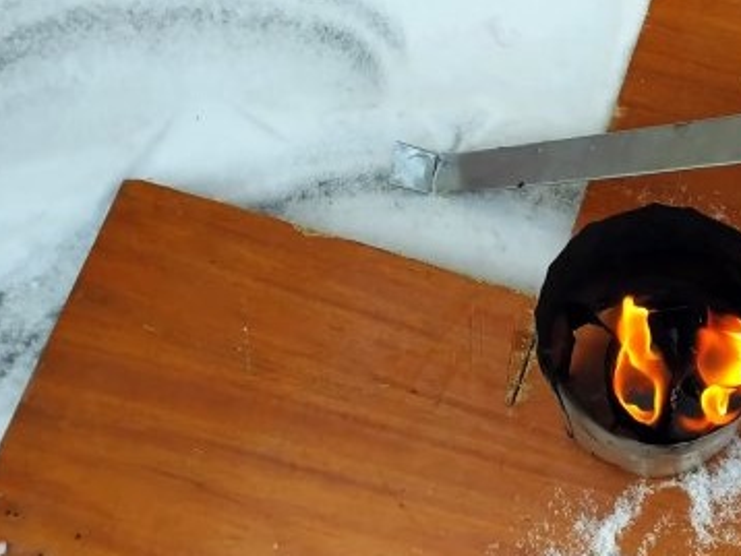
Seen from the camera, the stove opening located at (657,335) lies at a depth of 87 centimetres.
